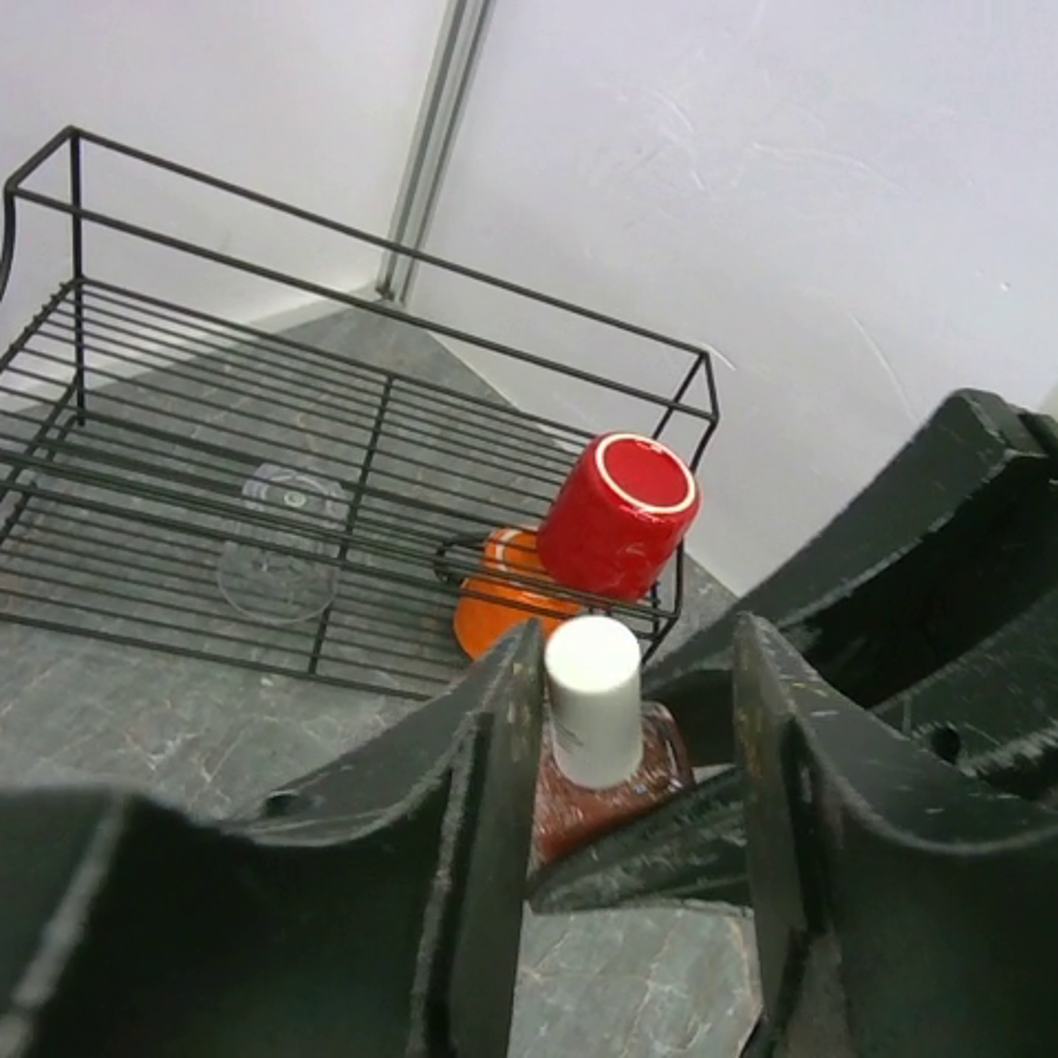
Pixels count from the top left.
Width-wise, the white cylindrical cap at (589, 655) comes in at 1.4 cm.
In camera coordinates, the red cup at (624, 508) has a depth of 52.8 cm.
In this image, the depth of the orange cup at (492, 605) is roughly 62.7 cm.
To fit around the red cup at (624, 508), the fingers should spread 8.1 cm.
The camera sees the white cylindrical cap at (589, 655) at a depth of 13.7 cm.
